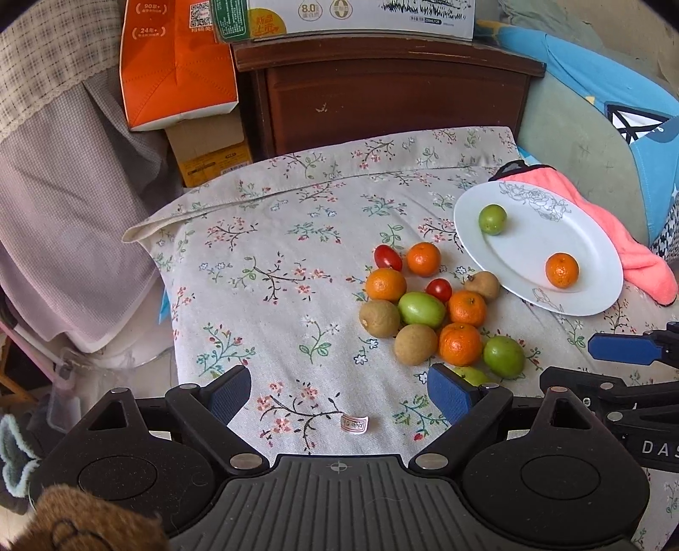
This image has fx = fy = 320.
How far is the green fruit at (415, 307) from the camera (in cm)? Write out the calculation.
Real size: about 3.5 cm
Edge pixels: (398, 305), (445, 313)
Apparent size = sqrt((445 - 398)^2 + (313 - 305)^2) = 48 px
Distance from the camera = focal length * real size / apparent size = 320 * 3.5 / 48 = 23.3 cm
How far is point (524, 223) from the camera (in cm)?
30.3
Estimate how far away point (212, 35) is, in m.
0.314
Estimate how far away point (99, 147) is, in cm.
30.4
